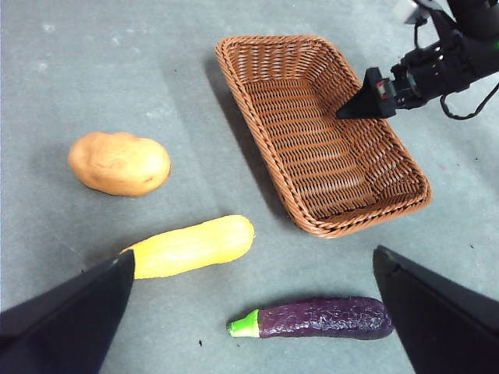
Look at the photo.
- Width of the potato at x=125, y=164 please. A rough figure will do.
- 0.06 m
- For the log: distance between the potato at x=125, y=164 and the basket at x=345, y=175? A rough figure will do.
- 0.28 m
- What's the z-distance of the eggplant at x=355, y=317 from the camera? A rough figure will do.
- 0.34 m
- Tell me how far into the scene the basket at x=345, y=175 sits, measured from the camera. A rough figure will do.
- 0.48 m
